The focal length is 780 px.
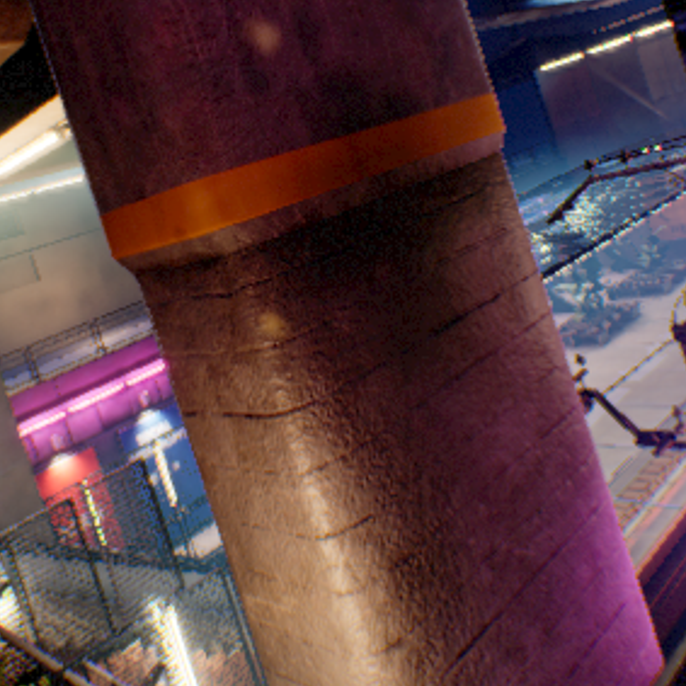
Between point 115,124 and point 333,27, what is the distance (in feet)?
5.37

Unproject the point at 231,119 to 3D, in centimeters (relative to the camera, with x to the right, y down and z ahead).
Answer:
(-68, -135, 447)

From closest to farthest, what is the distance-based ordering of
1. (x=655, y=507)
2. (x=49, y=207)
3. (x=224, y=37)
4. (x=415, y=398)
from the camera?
(x=224, y=37) → (x=415, y=398) → (x=655, y=507) → (x=49, y=207)

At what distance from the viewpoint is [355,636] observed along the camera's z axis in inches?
205

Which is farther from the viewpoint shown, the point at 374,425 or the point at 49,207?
the point at 49,207

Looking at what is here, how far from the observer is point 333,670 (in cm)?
546

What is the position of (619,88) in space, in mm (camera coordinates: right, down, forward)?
(15625, -14693, 43953)

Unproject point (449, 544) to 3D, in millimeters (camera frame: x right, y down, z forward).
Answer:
(680, 1286, 5641)

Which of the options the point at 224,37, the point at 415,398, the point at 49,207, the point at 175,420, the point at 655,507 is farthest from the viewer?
the point at 49,207

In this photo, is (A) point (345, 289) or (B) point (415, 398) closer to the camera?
(A) point (345, 289)

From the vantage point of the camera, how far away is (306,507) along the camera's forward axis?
16.5ft

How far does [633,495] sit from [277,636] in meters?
19.0

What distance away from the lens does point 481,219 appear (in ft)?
20.1

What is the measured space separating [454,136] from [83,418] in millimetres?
22783

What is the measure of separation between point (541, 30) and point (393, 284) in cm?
3383

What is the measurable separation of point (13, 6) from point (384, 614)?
5.66 meters

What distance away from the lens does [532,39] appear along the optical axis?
3685cm

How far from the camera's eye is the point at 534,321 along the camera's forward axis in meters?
6.52

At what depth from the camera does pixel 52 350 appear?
44261mm

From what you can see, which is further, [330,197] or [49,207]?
[49,207]

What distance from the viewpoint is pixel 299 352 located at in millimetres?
4855

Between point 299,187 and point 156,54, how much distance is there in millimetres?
1200

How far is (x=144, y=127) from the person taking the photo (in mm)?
4527
